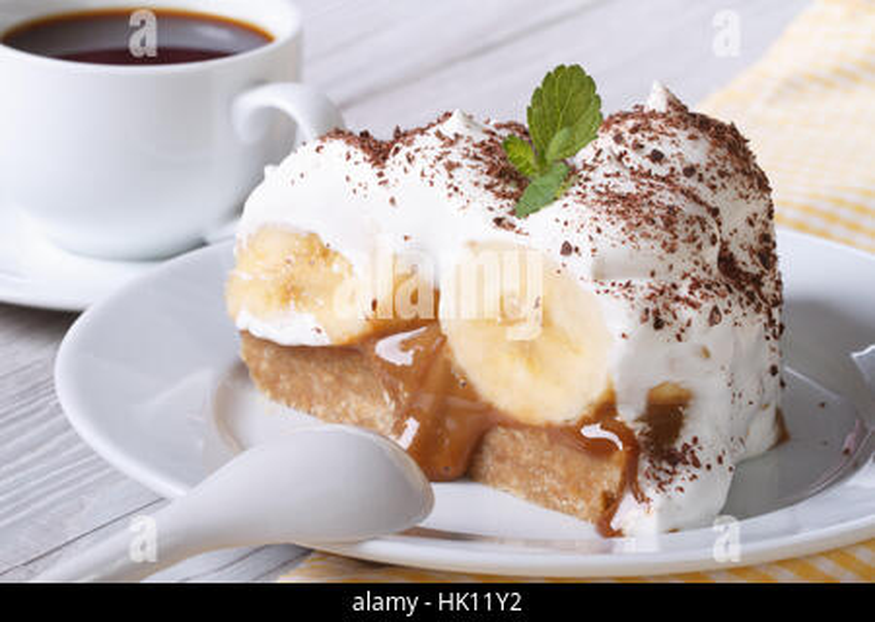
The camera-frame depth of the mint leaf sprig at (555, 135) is 402mm.
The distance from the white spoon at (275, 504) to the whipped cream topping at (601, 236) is 82mm.
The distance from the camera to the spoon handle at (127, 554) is 326mm.
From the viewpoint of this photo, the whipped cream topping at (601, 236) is 375mm away.
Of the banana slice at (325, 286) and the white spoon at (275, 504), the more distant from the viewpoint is the banana slice.
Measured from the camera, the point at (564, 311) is 378mm away.
